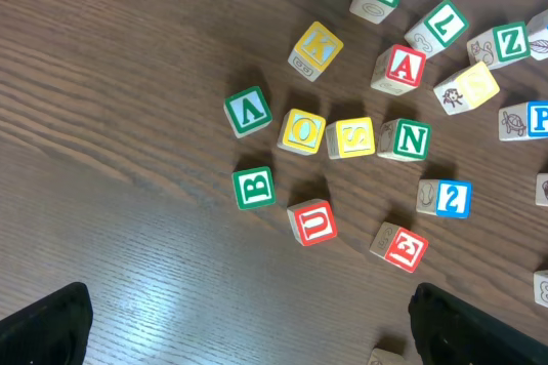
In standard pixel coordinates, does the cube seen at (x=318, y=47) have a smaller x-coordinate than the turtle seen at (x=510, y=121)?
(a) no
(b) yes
(b) yes
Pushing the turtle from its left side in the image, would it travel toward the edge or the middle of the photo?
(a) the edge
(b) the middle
(a) the edge
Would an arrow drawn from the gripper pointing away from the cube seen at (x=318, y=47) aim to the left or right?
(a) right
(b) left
(b) left
